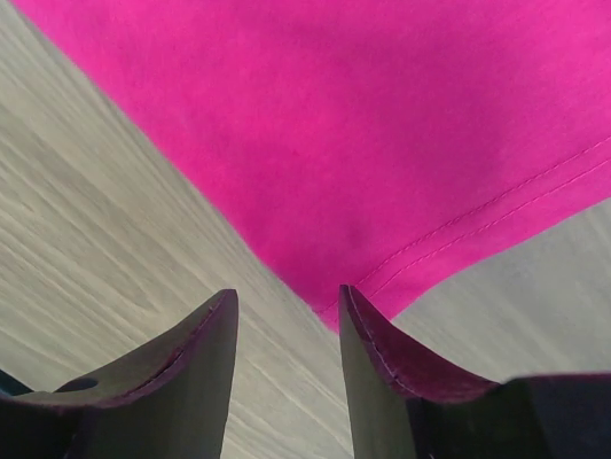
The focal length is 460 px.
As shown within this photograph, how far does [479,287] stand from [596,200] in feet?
0.17

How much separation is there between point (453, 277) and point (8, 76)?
0.574 feet

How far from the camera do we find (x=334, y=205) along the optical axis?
164 millimetres

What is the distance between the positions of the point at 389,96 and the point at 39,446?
4.98 inches

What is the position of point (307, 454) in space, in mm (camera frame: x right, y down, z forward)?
(1, 130, 257)

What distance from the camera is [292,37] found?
0.441 feet

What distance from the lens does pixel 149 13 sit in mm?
136

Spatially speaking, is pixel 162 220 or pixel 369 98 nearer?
pixel 369 98

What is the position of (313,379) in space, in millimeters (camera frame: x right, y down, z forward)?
(4, 73, 220)

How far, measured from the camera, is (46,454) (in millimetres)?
44

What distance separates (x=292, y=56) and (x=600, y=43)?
86 mm

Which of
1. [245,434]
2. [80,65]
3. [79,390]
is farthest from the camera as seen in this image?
[245,434]

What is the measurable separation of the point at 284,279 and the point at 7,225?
11.9 cm

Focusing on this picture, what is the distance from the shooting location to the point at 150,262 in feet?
0.62

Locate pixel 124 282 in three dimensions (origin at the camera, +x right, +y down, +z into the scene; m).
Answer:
(-0.080, 0.024, 0.199)

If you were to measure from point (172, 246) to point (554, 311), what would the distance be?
15.6cm

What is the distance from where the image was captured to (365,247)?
173 millimetres

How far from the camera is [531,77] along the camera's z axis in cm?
13.2

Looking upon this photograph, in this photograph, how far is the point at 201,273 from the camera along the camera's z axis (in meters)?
0.19

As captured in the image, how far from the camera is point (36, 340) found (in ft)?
0.75

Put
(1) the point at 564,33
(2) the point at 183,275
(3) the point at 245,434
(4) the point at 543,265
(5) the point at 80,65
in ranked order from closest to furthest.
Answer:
1. (1) the point at 564,33
2. (5) the point at 80,65
3. (4) the point at 543,265
4. (2) the point at 183,275
5. (3) the point at 245,434

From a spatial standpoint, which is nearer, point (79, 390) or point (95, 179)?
point (79, 390)

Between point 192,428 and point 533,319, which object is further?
point 533,319
